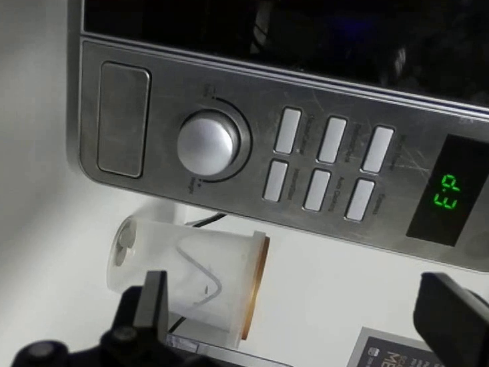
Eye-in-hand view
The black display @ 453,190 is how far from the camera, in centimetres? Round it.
The camera is 23 cm from the black display @ 453,190.

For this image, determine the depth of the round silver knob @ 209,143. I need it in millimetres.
It's roughly 232 mm from the lens.

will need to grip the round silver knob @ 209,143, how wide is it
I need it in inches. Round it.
Best guess: 1 in.

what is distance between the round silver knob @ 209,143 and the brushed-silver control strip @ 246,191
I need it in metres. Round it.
0.03 m

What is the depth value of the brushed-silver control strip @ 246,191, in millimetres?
I'd estimate 249 mm.

